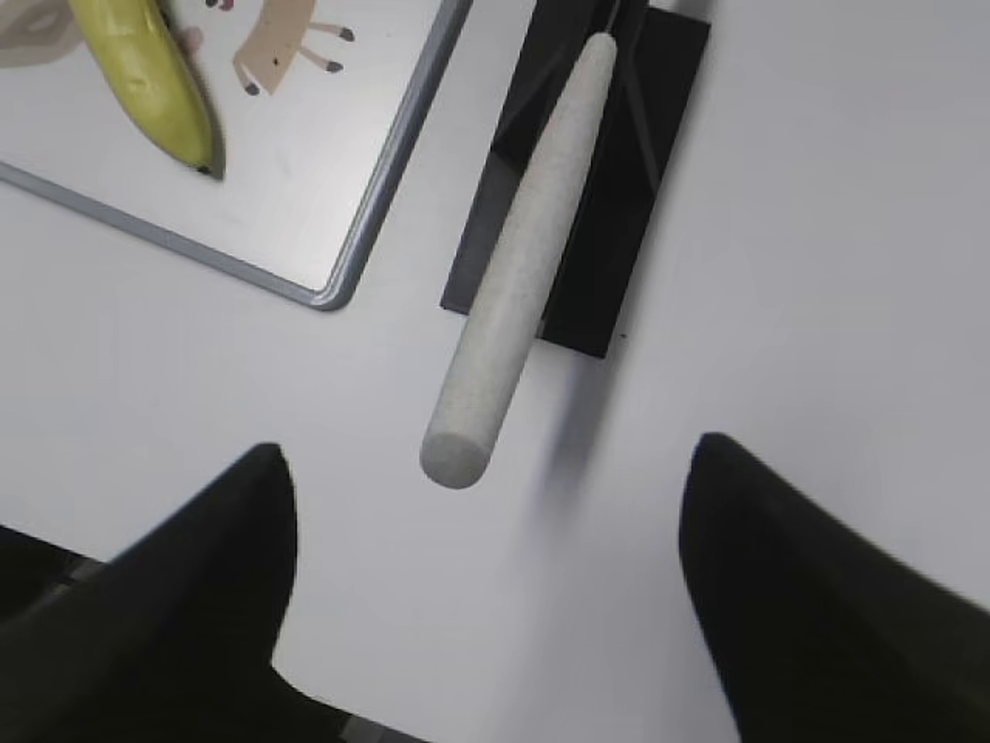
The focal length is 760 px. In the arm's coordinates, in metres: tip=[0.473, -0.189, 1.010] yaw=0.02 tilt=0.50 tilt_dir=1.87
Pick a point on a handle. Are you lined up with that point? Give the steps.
Handle: at (511, 302)
Where the gripper would land: (556, 426)
Gap right in the picture ≈ -0.004 m
Gap up in the picture ≈ 0.041 m
Picture right, in the arm's axes = (cos(yaw), sin(yaw)) = (cos(0.02), sin(0.02)) = (1.000, 0.020)
Picture up, in the arm's axes = (-sin(yaw), cos(yaw)) = (-0.020, 1.000)
Move = gap right * picture right + gap up * picture up = -0.004 * (1.000, 0.020) + 0.041 * (-0.020, 1.000) = (-0.005, 0.041) m
New position = tip + move = (0.473, -0.189) + (-0.005, 0.041) = (0.468, -0.148) m
Length of the move = sqrt((-0.005)^2 + 0.041^2) = 0.041 m
Lined up (within 0.02 m)? 0.041 >= 0.02, so no
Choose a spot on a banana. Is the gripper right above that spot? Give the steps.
Banana: at (132, 45)
Where the gripper would land: (556, 426)
Gap right in the picture ≈ -0.171 m
Gap up in the picture ≈ 0.161 m
Picture right, in the arm's axes = (cos(yaw), sin(yaw)) = (cos(0.02), sin(0.02)) = (1.000, 0.020)
Picture up, in the arm's axes = (-sin(yaw), cos(yaw)) = (-0.020, 1.000)
Move = gap right * picture right + gap up * picture up = -0.171 * (1.000, 0.020) + 0.161 * (-0.020, 1.000) = (-0.174, 0.158) m
New position = tip + move = (0.473, -0.189) + (-0.174, 0.158) = (0.299, -0.031) m
Length of the move = sqrt((-0.174)^2 + 0.158^2) = 0.235 m
Lined up (within 0.02 m)? 0.235 >= 0.02, so no
